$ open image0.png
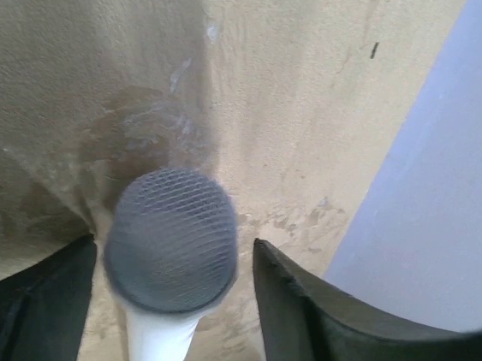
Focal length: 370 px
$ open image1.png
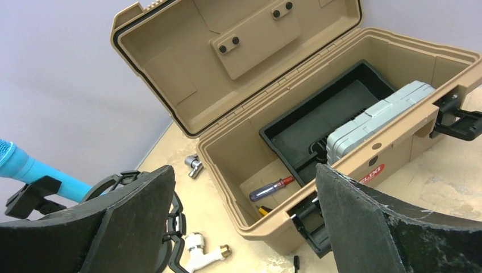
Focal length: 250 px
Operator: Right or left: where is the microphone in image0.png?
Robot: left
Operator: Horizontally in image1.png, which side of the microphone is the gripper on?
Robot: right
